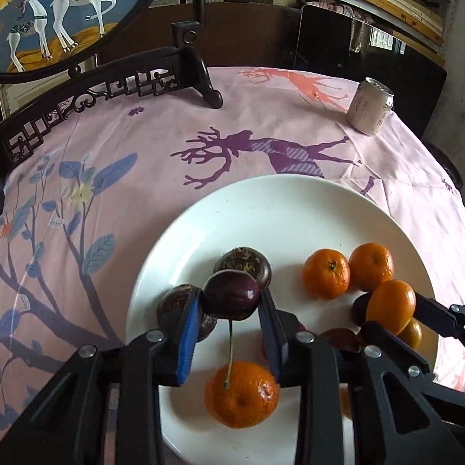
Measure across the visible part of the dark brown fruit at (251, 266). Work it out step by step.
Real size ≈ 3.7 cm
Edges: (221, 256), (271, 273)
Size in pixels = sqrt((271 - 221)^2 + (273 - 256)^2) = 53 px
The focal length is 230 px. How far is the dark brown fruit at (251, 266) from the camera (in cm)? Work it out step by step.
Distance from the camera = focal length * real size / size in pixels = 230 * 3.7 / 53 = 16.1 cm
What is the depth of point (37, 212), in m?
0.20
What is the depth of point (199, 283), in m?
0.17
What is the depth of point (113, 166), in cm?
23.2
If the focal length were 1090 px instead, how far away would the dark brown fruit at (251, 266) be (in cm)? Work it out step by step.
Distance from the camera = focal length * real size / size in pixels = 1090 * 3.7 / 53 = 76.1 cm
